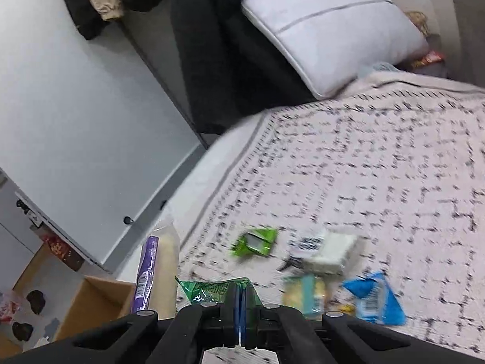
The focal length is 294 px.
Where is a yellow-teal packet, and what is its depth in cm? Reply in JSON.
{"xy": [304, 292], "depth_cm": 27.2}
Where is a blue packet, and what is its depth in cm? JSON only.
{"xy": [375, 301], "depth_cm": 21.8}
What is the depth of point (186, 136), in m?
1.612
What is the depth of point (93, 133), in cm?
122.3
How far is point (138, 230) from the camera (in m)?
1.439
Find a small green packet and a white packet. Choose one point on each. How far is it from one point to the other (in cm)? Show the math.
Small green packet: at (255, 242), depth: about 35.4 cm
White packet: at (330, 254), depth: about 27.6 cm
Offset in the image plane: about 7.0 cm
Depth offset = 35.4 - 27.6 = 7.8 cm
Distance = sqrt(offset in the image plane^2 + depth offset^2) = sqrt(7.0^2 + 7.8^2) = 10.5 cm
